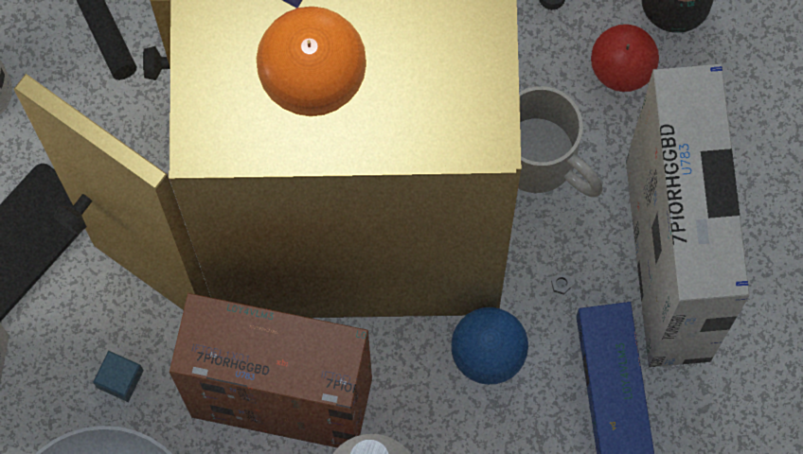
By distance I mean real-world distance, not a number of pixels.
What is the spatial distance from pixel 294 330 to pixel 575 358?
32.1cm

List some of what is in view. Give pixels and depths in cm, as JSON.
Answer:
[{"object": "mug", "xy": [552, 143], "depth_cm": 234.3}, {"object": "cube", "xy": [118, 375], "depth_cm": 226.8}]

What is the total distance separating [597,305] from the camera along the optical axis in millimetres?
2313

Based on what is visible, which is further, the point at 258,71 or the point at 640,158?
the point at 640,158

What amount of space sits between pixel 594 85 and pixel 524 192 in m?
0.12

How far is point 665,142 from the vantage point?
206.0cm

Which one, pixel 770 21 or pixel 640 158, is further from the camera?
pixel 770 21

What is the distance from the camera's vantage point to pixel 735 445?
2283 millimetres

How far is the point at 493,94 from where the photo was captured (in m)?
1.85

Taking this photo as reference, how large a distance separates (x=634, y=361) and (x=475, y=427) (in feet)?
0.49

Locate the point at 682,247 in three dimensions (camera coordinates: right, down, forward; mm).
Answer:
(217, 16, 2040)

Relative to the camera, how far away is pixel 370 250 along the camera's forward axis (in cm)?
206.1

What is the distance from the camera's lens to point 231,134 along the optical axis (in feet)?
6.06

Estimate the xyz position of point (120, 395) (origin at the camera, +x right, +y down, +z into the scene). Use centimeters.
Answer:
(-24.2, 14.5, 227.2)

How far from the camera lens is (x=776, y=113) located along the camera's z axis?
2353 millimetres

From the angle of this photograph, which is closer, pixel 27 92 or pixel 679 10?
pixel 27 92

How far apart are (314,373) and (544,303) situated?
30.9 centimetres

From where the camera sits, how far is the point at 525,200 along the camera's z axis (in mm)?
2335
